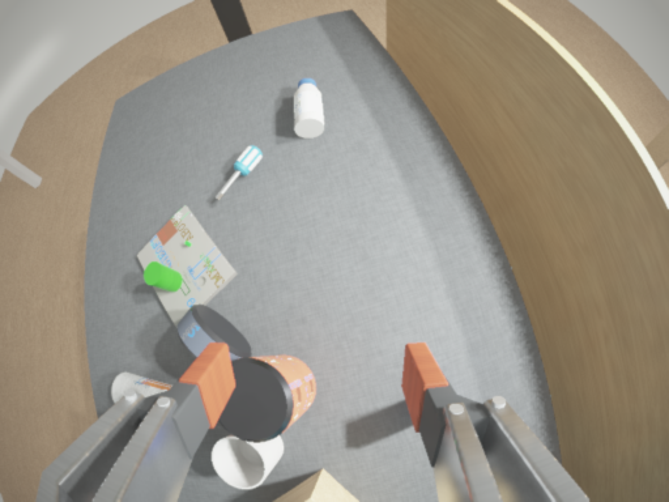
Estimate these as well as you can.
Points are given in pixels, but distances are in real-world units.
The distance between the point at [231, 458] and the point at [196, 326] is 6in.
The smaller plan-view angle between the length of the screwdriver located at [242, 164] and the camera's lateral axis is 57 degrees.
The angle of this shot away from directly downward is 19 degrees.
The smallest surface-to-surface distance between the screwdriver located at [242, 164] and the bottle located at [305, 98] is 2in.
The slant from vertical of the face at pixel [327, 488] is 0 degrees.
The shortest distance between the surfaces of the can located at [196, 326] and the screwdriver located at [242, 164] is 6in.
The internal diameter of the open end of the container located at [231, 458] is 2in.
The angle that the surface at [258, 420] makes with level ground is 0 degrees.
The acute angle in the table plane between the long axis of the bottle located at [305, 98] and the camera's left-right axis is 85 degrees.
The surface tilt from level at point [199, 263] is 0 degrees.
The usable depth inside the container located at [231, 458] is 2in.
